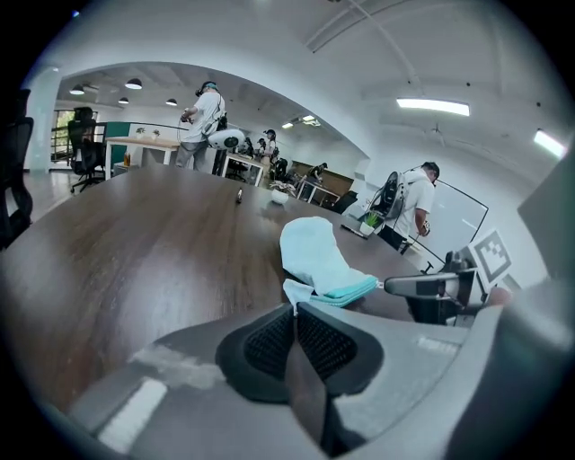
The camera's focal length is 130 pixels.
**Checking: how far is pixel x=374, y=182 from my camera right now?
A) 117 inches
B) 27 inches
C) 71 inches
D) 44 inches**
A

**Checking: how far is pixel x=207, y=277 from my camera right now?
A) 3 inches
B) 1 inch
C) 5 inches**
C

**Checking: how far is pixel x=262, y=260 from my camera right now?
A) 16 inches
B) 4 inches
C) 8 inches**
C

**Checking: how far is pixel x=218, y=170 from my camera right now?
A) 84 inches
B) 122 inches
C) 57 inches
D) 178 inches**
A

